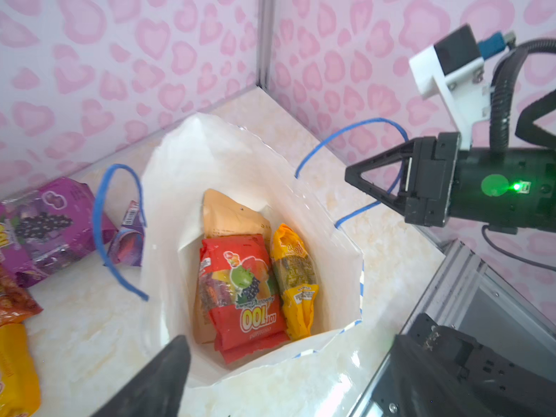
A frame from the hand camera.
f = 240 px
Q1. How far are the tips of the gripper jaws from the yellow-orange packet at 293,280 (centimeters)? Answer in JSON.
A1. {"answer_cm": 28.5}

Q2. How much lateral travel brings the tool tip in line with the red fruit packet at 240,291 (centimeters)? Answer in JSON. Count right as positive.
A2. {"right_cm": -7.0}

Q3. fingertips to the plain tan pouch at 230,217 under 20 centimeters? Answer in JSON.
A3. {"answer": false}

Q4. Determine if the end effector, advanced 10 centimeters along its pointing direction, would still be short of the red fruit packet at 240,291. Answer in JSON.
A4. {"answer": true}

